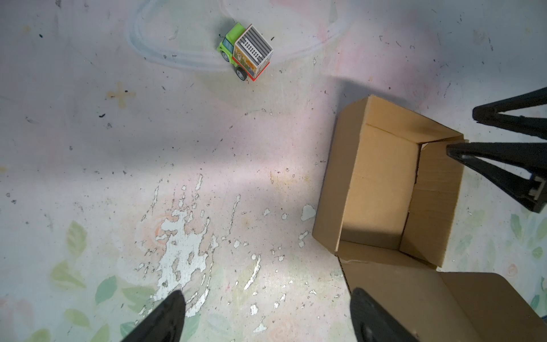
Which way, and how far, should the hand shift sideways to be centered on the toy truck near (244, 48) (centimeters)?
From here, 1.8 centimeters to the left.
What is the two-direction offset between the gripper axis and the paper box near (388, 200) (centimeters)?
Move the gripper 17.8 centimeters to the right and 5.1 centimeters down.
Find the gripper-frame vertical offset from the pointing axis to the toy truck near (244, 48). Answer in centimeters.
Shift 11.6 centimeters up.
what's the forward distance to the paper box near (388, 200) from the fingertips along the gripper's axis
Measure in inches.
I'd say 6.8 inches.
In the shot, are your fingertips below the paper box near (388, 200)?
Yes.
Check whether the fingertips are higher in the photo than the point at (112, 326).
Yes.
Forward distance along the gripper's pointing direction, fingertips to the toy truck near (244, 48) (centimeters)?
15.4 centimeters along the approach axis.
